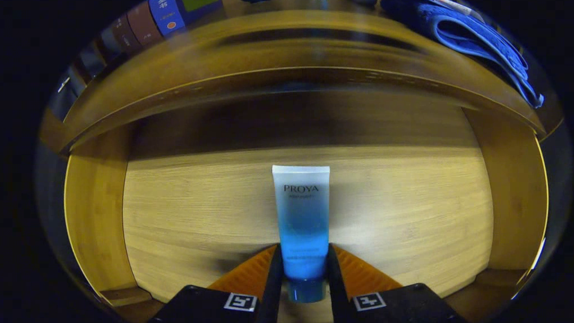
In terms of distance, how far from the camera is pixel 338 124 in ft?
0.57

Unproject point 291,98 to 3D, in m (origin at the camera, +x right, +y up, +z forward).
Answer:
(0.004, 0.078, 0.191)

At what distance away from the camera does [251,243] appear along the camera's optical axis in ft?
0.48

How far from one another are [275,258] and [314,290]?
44 millimetres

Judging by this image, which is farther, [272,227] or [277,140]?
[277,140]

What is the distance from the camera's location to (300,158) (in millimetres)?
168

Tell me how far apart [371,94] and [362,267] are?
0.20 m

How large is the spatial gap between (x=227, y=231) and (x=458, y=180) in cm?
25.3

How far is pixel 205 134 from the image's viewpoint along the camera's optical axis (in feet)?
0.62

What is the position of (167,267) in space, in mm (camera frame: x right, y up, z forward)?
(-141, -129, 140)

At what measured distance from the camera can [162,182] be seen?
0.580 ft

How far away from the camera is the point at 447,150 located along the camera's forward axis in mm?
153

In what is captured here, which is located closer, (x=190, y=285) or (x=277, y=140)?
(x=190, y=285)

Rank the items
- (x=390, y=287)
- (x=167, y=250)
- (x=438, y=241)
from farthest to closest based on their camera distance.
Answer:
(x=167, y=250), (x=438, y=241), (x=390, y=287)

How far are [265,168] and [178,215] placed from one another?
0.11m

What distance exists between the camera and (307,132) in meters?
0.17

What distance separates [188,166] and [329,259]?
16.9 cm

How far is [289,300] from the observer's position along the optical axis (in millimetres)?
122

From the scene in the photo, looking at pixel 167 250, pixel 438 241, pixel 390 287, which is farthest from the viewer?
pixel 167 250

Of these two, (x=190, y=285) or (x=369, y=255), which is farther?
(x=369, y=255)

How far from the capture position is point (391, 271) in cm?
12.0

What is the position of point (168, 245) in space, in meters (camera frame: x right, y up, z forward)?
(-0.133, -0.098, 0.150)

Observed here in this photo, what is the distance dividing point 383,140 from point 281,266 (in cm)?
16.0
